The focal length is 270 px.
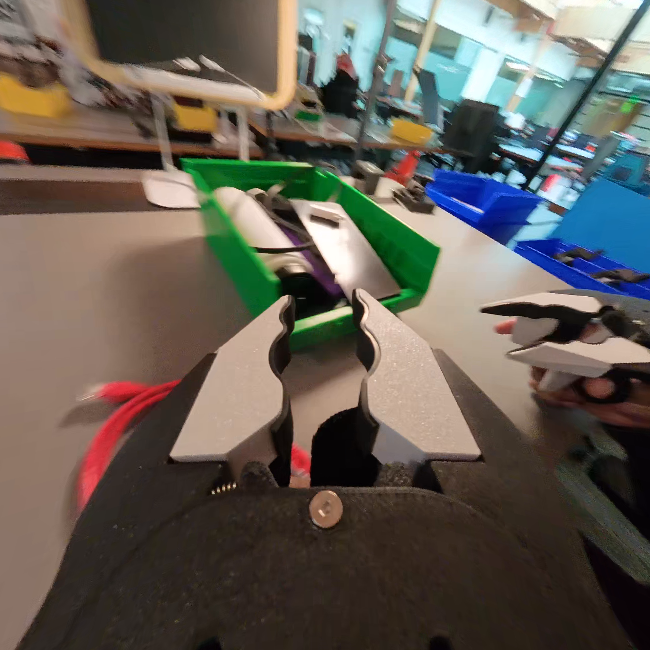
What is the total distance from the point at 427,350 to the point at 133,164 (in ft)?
6.204

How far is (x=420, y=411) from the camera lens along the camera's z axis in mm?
72

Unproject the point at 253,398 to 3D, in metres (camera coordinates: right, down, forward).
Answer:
(-0.020, 0.021, 0.077)

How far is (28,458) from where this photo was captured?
7.28 inches

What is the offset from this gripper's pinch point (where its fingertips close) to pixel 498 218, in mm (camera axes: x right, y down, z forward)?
(487, -282, 616)

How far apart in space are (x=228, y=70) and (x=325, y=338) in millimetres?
523

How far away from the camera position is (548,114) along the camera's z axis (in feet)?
15.568

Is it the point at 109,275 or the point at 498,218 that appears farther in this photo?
the point at 498,218

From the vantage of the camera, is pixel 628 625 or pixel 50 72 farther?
pixel 50 72

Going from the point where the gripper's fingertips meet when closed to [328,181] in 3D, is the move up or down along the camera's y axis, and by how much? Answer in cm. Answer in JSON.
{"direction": "up", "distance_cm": 21.4}

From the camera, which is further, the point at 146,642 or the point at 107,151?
the point at 107,151

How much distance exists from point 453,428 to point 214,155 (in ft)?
6.210

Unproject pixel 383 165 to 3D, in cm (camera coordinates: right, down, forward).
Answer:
(51.7, -141.1, 241.6)

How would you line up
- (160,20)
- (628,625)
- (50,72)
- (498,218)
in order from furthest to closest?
1. (50,72)
2. (498,218)
3. (160,20)
4. (628,625)

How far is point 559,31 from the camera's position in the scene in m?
4.387

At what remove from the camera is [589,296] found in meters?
0.257

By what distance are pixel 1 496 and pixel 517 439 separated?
0.279m

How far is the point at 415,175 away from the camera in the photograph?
0.699 meters

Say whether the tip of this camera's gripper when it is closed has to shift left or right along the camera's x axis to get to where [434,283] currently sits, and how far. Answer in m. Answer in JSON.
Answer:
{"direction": "right", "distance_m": 0.183}

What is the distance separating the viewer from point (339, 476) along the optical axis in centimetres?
20.9

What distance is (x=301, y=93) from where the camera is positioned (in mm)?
2026

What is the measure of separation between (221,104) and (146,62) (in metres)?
1.336

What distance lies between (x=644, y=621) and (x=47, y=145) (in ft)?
7.184

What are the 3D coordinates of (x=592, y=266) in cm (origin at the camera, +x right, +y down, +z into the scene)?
(64.8, -14.2, 66.2)

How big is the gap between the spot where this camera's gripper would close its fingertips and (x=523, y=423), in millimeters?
276

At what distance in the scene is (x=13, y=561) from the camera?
0.151 meters

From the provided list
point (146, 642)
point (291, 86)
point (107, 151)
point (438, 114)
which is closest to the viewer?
point (146, 642)
